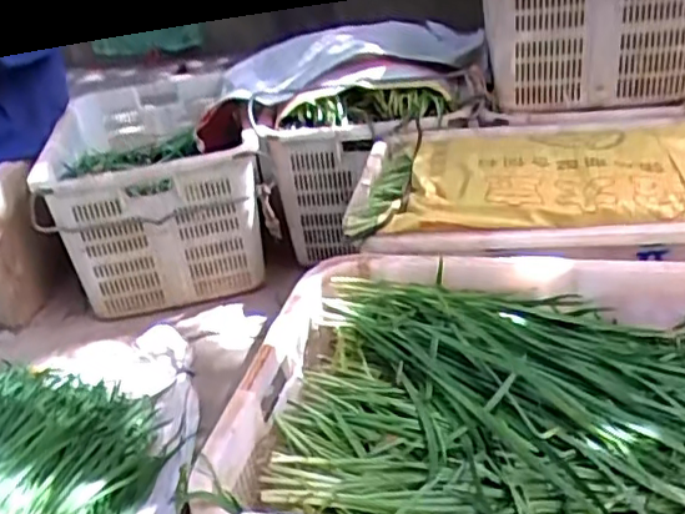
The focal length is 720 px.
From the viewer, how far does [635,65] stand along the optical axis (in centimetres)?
164.1

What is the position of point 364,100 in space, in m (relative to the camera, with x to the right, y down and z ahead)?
(0.043, -0.303, 1.400)

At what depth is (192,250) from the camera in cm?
150.5

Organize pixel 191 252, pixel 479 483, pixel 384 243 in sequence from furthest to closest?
pixel 191 252
pixel 384 243
pixel 479 483

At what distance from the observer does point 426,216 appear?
1.04 metres

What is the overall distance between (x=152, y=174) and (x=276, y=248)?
0.32 metres

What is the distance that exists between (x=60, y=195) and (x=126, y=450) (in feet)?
1.67

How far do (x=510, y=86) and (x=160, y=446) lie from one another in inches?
36.27

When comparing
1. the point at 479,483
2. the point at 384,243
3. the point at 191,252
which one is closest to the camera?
the point at 479,483

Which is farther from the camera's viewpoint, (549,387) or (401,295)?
(401,295)

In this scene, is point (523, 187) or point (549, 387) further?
point (523, 187)

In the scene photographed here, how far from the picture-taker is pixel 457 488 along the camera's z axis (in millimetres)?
685

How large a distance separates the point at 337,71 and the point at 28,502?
92.1 centimetres

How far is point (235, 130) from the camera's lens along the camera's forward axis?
57.72 inches

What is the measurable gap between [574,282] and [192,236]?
825 mm

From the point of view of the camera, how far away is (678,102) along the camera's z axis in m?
1.55

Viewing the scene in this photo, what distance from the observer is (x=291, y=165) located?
58.66 inches

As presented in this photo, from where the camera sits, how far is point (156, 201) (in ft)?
4.62

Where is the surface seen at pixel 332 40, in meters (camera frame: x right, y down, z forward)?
(-0.021, -0.461, 1.540)

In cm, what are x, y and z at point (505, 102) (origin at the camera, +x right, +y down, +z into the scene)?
(32.8, -31.0, 145.3)

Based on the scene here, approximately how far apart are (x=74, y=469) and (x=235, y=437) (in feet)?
1.53

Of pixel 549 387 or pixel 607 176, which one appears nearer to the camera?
pixel 549 387

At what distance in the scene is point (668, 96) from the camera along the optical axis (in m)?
1.57
